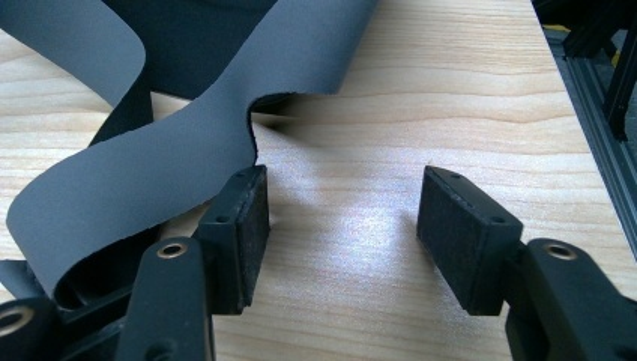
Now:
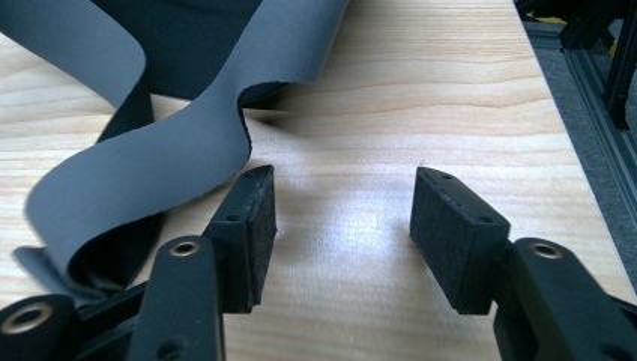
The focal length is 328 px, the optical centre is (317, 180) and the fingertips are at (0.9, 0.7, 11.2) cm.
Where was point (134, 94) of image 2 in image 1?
[132, 92]
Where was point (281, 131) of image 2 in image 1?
[290, 139]
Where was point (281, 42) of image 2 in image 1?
[301, 47]
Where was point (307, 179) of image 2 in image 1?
[315, 191]
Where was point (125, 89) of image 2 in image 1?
[123, 87]
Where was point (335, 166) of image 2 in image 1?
[346, 178]
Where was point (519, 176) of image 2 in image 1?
[540, 197]
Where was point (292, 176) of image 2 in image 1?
[300, 188]
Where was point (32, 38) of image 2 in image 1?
[23, 27]
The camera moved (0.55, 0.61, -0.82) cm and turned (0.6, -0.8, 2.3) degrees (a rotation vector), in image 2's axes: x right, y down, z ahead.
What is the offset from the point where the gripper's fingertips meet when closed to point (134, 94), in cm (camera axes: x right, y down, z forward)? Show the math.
Match in image 1: (132, 92)
Lens distortion: small
Corrected for the turn = (132, 92) rotated by (-0.6, 0.8, -2.3) degrees = (135, 104)
Shift in y = 104 - 94 = 10 px
Pixels from centre = 104 - 180 = -76 px
Depth = (focal length · move down - pixels from centre · move ahead) / shift = (328 · 0.61 - (-76) · (-0.82)) / 10 = (200.08 - 62.32) / 10 = 137.76 / 10 = 13.8 cm
Right of the camera = (x - centre x) · depth / focal length = (134 - 317) · 13.8 / 328 = -7.7 cm
Down from the camera = (y - centre y) · depth / focal length = (94 - 180) · 13.8 / 328 = -3.6 cm
Offset = (right, down, depth) - fingertips = (-7.7, -3.6, 13.8) - (0.9, 0.7, 11.2) = (-8.6, -4.3, 2.6) cm
Would closing now pinch that exact spot? no
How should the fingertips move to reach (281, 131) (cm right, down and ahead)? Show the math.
Match in image 1: (290, 139)
Lens distortion: small
Corrected for the turn = (290, 139) rotated by (-0.6, 0.8, -2.3) degrees = (293, 144)
Shift in y = 144 - 131 = 13 px
Pixels from centre = 144 - 180 = -36 px
Depth = (focal length · move down - pixels from centre · move ahead) / shift = (328 · 0.61 - (-36) · (-0.82)) / 13 = (200.08 - 29.52) / 13 = 170.56 / 13 = 13.1 cm
Right of the camera = (x - centre x) · depth / focal length = (281 - 317) · 13.1 / 328 = -1.4 cm
Down from the camera = (y - centre y) · depth / focal length = (131 - 180) · 13.1 / 328 = -2.0 cm
Offset = (right, down, depth) - fingertips = (-1.4, -2.0, 13.1) - (0.9, 0.7, 11.2) = (-2.3, -2.7, 1.9) cm
Would closing now pinch that exact spot? no
